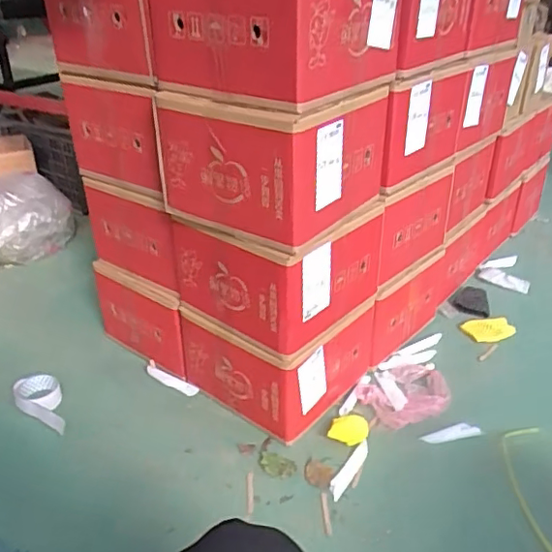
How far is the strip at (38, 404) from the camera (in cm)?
120.8
